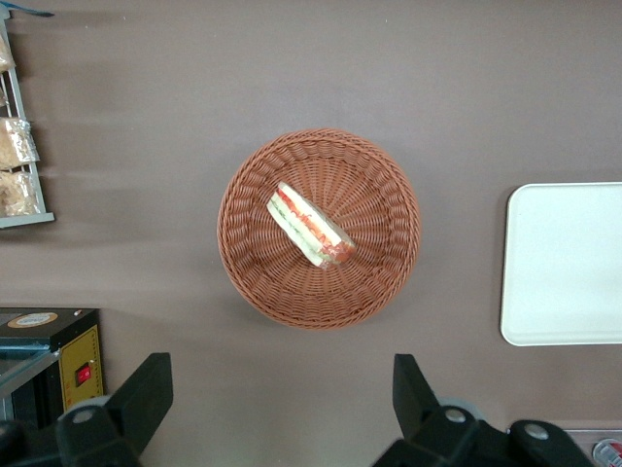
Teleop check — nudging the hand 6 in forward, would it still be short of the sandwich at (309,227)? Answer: Yes
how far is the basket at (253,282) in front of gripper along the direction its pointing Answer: 15.9 in
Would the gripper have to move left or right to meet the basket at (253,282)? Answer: Left
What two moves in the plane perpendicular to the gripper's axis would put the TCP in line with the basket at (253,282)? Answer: Left 3.1 in and down 3.3 in
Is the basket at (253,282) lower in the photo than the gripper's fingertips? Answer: No
